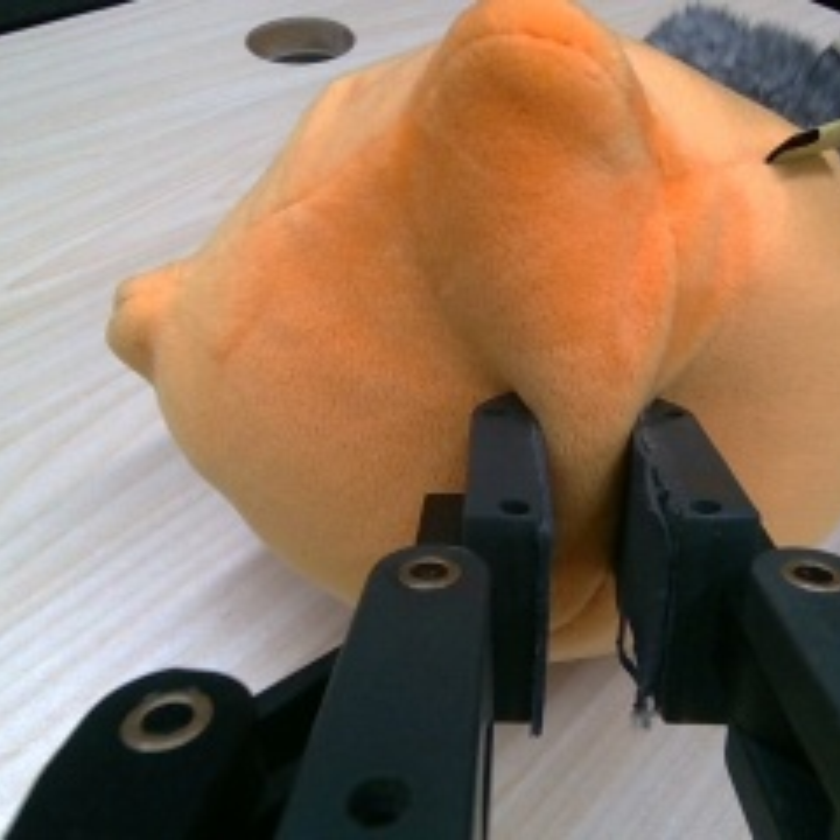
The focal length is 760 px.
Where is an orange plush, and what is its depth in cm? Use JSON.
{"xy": [540, 299], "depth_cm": 9.2}
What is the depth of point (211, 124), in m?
0.298
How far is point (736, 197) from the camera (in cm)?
10.3
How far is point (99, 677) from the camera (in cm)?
15.8
